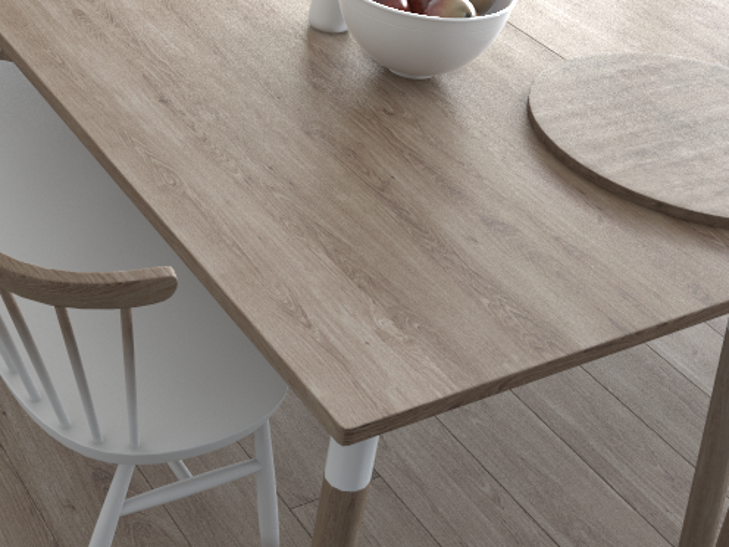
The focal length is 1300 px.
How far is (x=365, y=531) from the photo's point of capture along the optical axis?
94.1 inches

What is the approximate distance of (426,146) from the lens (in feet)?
6.72

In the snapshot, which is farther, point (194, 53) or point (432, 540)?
point (432, 540)

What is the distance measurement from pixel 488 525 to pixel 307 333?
38.3 inches

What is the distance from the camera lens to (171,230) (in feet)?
5.74

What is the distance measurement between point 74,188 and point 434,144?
70cm

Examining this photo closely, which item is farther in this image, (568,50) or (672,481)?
(672,481)

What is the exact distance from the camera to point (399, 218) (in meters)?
1.85

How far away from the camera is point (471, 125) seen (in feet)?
6.97

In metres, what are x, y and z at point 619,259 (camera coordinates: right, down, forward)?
(0.36, -0.02, 1.84)

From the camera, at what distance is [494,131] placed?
2.12 meters

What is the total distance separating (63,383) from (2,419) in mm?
647

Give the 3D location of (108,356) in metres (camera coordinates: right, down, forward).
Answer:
(-0.39, 0.12, 1.97)

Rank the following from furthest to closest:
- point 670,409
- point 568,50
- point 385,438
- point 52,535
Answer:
point 670,409, point 385,438, point 568,50, point 52,535

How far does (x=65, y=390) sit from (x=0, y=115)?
2.75 feet

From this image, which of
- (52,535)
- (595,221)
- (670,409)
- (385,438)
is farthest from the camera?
(670,409)

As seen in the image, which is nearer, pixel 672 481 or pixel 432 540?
pixel 432 540

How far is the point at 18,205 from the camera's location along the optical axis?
7.48 feet

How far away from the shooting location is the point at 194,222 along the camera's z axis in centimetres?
177

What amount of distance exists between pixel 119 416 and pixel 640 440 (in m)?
1.25

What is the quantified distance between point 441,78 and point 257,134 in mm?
415

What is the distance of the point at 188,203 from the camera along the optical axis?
181 cm

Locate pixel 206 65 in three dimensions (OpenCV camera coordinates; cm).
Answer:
(-27, -35, 218)
